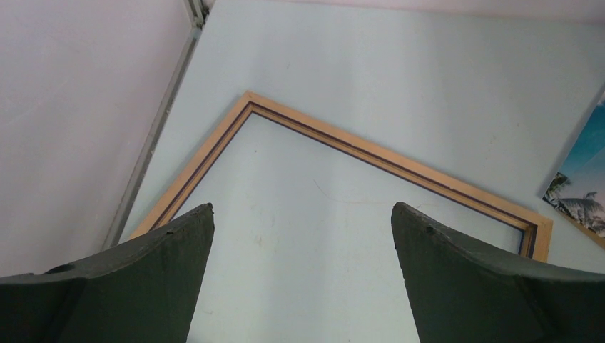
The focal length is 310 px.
[INFO] pixel x=43, y=62 depth estimate: 30.1 cm
[INFO] pixel x=149, y=226 depth estimate: 37.0 cm
[INFO] pixel x=434, y=226 depth estimate: 10.9 cm
[INFO] pixel x=214, y=169 depth estimate: 41.5 cm
[INFO] pixel x=363, y=170 depth estimate: 41.5 cm
[INFO] pixel x=347, y=107 depth estimate: 46.5 cm
[INFO] pixel x=83, y=292 camera range: 6.3 cm
